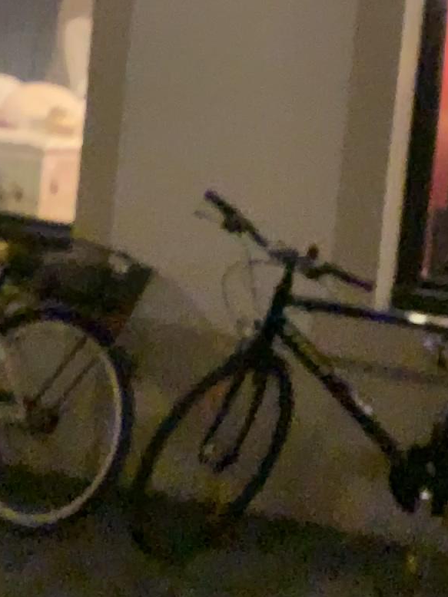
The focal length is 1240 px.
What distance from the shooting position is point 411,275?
3805 millimetres

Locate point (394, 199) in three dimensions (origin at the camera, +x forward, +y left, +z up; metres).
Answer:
(3.83, -0.53, 0.31)

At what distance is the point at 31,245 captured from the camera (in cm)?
446

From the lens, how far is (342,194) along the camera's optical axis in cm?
399

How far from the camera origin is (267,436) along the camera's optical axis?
405 centimetres

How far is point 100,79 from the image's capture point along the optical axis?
4.29 meters

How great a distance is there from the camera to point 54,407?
14.7 feet

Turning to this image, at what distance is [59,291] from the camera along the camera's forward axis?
4160 millimetres

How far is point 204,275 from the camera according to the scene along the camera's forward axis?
13.8 feet

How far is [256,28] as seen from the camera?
4043 mm
